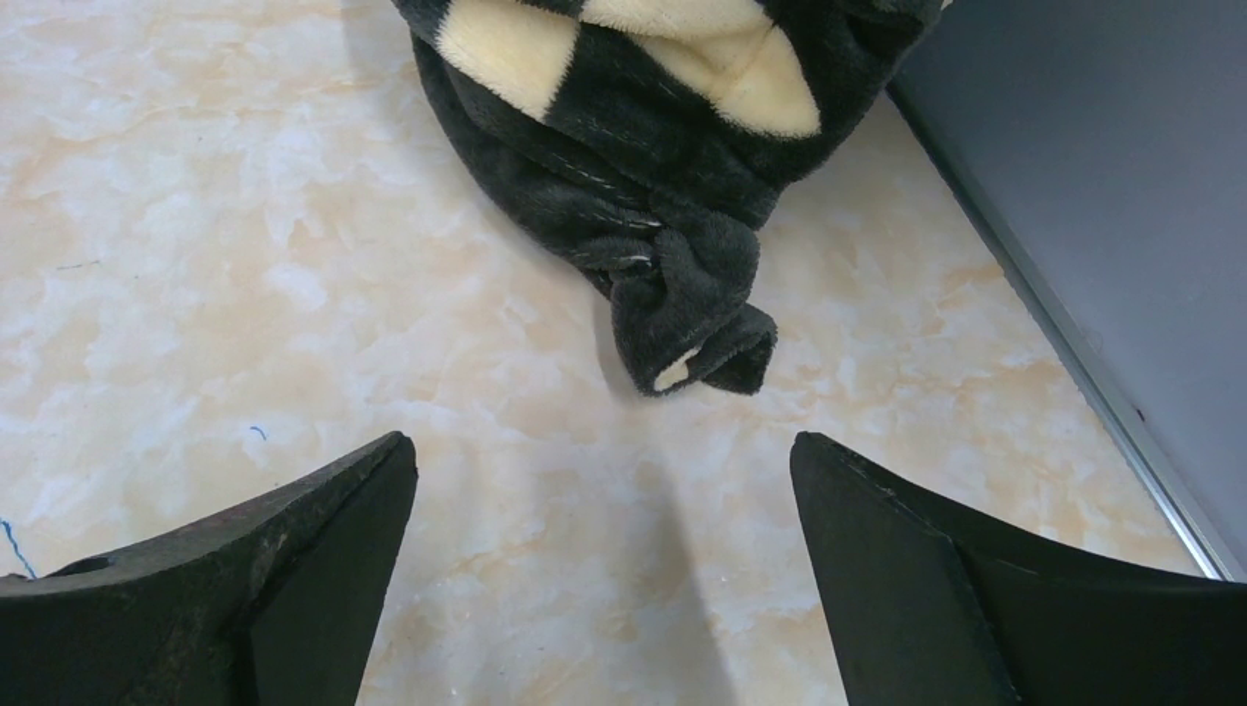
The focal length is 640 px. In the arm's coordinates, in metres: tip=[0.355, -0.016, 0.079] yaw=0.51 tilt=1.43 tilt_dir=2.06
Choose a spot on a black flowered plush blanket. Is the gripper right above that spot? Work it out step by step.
Black flowered plush blanket: at (638, 113)
Where the gripper would land: (584, 528)
Offset right in the picture ≈ 0.007 m
Offset up in the picture ≈ 0.105 m
Picture right, in the arm's axes = (cos(yaw), sin(yaw)) = (cos(0.51), sin(0.51)) = (0.873, 0.488)
Picture up, in the arm's axes = (-sin(yaw), cos(yaw)) = (-0.488, 0.873)
Move = offset right × picture right + offset up × picture up = 0.007 × (0.873, 0.488) + 0.105 × (-0.488, 0.873) = (-0.045, 0.095) m
New position = tip + move = (0.355, -0.016) + (-0.045, 0.095) = (0.310, 0.079) m
Distance to move = √((-0.045)² + 0.095²) = 0.105 m
Lined up (within 0.02 m)? 0.105 ≥ 0.02, so no
